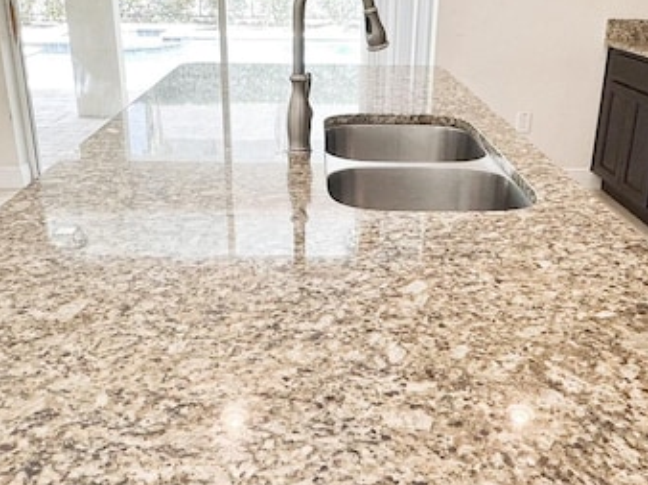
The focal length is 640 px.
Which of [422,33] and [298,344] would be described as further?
[422,33]

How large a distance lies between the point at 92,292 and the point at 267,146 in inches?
26.7

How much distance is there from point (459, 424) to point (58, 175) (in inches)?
37.1

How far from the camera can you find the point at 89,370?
0.67 m

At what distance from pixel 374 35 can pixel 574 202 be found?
55cm

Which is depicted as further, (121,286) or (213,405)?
(121,286)

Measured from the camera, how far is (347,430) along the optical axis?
59cm

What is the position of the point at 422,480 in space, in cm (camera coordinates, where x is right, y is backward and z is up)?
(8, -53, -19)

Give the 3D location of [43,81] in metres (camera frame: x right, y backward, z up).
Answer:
(-1.72, -3.94, 1.00)

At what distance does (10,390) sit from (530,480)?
0.48m

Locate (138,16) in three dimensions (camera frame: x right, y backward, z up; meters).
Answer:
(-1.11, -3.80, 1.37)

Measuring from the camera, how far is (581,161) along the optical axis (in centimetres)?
383

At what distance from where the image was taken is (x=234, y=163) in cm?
130

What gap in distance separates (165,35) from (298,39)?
2754 millimetres

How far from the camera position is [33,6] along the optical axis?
3.75 meters

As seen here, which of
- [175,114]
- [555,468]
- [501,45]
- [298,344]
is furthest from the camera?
[501,45]

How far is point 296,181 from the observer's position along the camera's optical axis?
1211mm

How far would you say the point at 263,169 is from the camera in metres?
1.27

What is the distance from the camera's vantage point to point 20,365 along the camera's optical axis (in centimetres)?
68

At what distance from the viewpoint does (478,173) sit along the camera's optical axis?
140cm

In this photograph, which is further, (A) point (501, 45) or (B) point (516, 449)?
(A) point (501, 45)

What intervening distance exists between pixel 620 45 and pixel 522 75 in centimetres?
55

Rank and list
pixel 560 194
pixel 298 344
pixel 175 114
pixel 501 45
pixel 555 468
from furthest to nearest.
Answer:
pixel 501 45 > pixel 175 114 > pixel 560 194 > pixel 298 344 > pixel 555 468
